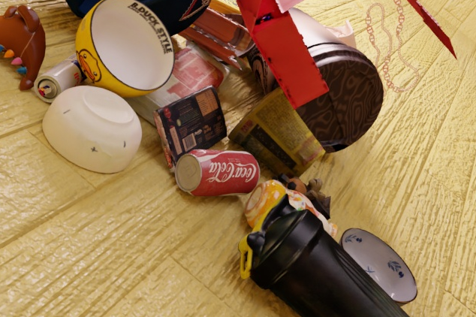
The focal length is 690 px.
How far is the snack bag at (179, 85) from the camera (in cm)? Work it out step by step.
Opposite edges: (143, 119), (211, 56)
True size ≈ 12.7 cm
Size in pixels = √((211 − 143)² + (119 − 56)²) = 93 px
Distance from the camera = focal length × true size ÷ size in pixels = 690 × 12.7 ÷ 93 = 94.2 cm
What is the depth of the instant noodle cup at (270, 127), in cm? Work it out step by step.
Opposite edges: (250, 110), (305, 170)
True size ≈ 11.0 cm
Size in pixels = √((305 − 250)² + (170 − 110)²) = 81 px
Distance from the camera = focal length × true size ÷ size in pixels = 690 × 11.0 ÷ 81 = 93.7 cm
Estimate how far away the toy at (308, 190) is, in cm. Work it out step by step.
Opposite edges: (276, 176), (330, 218)
True size ≈ 8.6 cm
Size in pixels = √((330 − 276)² + (218 − 176)²) = 68 px
Distance from the camera = focal length × true size ÷ size in pixels = 690 × 8.6 ÷ 68 = 87.3 cm
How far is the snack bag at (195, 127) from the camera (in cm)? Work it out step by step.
Opposite edges: (160, 141), (223, 114)
True size ≈ 8.6 cm
Size in pixels = √((223 − 160)² + (141 − 114)²) = 69 px
Distance from the camera = focal length × true size ÷ size in pixels = 690 × 8.6 ÷ 69 = 86.0 cm
